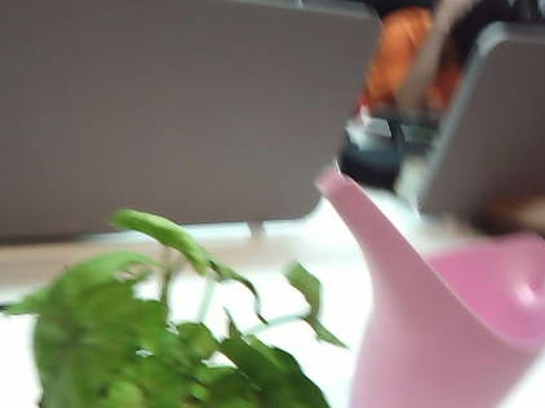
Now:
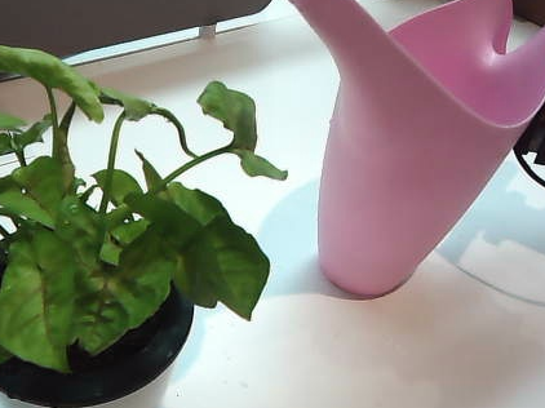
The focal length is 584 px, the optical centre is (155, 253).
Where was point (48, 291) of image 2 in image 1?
[151, 404]
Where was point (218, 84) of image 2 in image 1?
[298, 264]
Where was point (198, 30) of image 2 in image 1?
[247, 226]
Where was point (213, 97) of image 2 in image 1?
[296, 272]
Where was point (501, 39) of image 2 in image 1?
[525, 271]
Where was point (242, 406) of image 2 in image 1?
out of view
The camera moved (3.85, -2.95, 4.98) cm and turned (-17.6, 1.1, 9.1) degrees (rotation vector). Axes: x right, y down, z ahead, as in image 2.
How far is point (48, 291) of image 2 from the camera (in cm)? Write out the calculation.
Same point in image 1: (151, 404)
Lens distortion: small
Without the rotation = (151, 404) rotated by (17.6, -1.1, -9.1) degrees = (149, 222)
Disparity in x = 149 - 48 = 101 px
Pixels from centre = 149 - 155 = -6 px
Depth = (focal length · move right - pixels from centre · move ahead) / disparity = (584 · 3.85 - (-6) · 4.98) / 101 = (2248.4 - (-29.88)) / 101 = 2278.28 / 101 = 22.6 cm
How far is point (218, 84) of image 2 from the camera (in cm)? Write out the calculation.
Same point in image 1: (298, 264)
Lens distortion: small
Without the rotation = (298, 264) rotated by (17.6, -1.1, -9.1) degrees = (278, 57)
Disparity in x = 278 - 218 = 60 px
Pixels from centre = 278 - 155 = 123 px
Depth = (focal length · move right - pixels from centre · move ahead) / disparity = (584 · 3.85 - 123 · 4.98) / 60 = (2248.4 - 612.54) / 60 = 1635.86 / 60 = 27.3 cm
